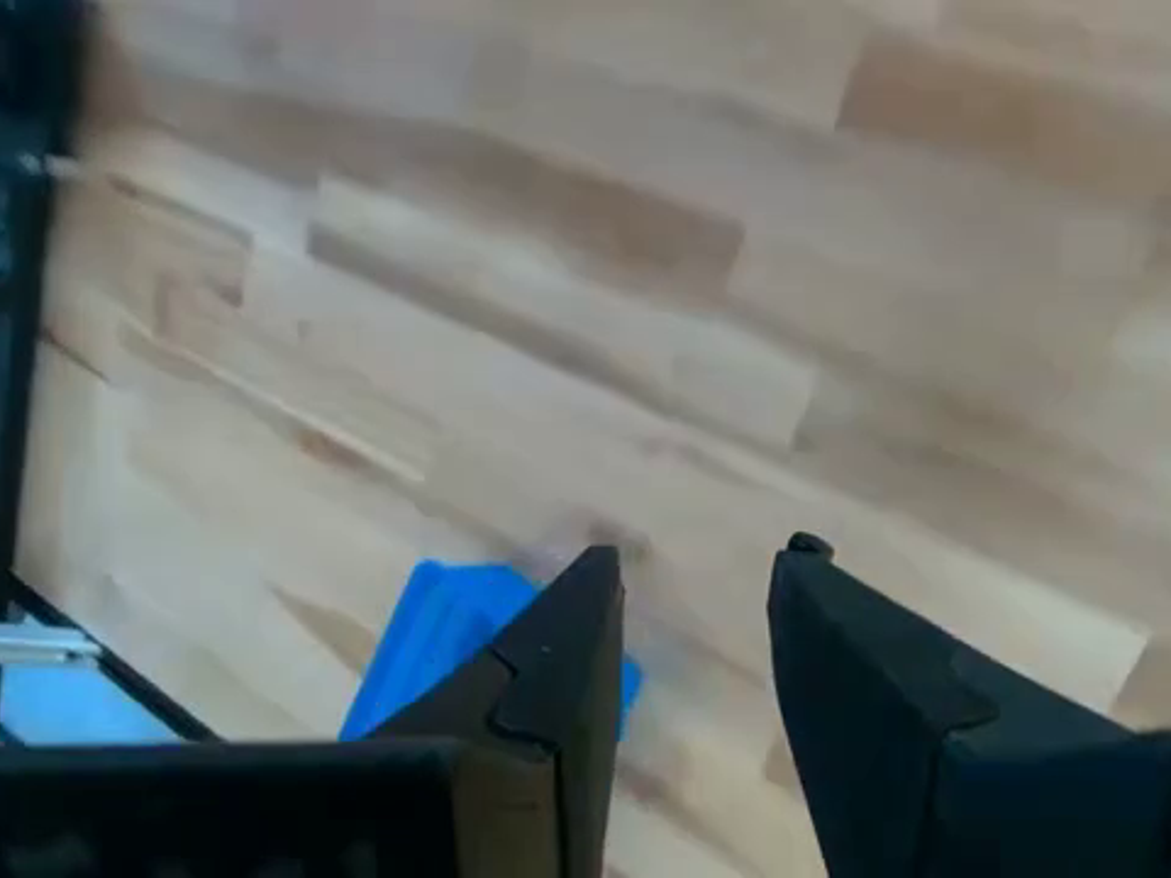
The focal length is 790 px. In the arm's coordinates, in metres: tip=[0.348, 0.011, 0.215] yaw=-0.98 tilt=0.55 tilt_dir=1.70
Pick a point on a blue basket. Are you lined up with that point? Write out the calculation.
Blue basket: at (459, 601)
Spot straight below the gripper: (929, 430)
Error right in the picture ~ -0.175 m
Error up in the picture ~ -0.076 m
Picture right, in the arm's axes = (cos(yaw), sin(yaw)) = (cos(-0.98), sin(-0.98)) = (0.557, -0.830)
Picture up, in the arm's axes = (-sin(yaw), cos(yaw)) = (0.830, 0.557)
Move = error right * picture right + error up * picture up = -0.175 * (0.557, -0.830) + (-0.076) * (0.830, 0.557) = (-0.161, 0.103) m
Goal = tip + move = (0.348, 0.011) + (-0.161, 0.103) = (0.187, 0.114) m
Distance to move = sqrt((-0.161)**2 + 0.103**2) = 0.191 m
Lined up (within 0.02 m)? 0.191 >= 0.02, so no
